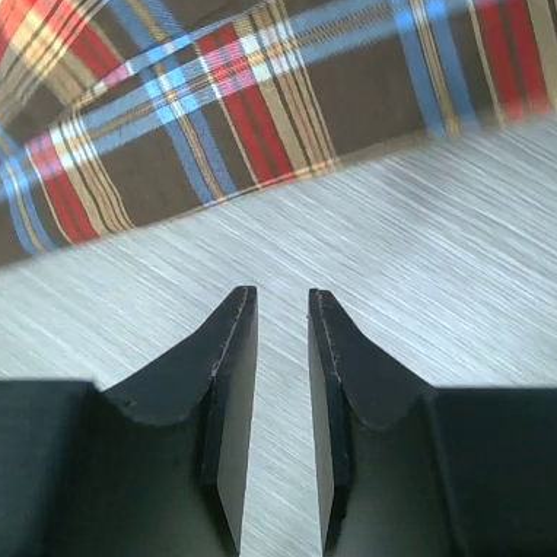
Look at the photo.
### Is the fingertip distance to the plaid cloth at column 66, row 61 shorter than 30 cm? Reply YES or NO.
YES

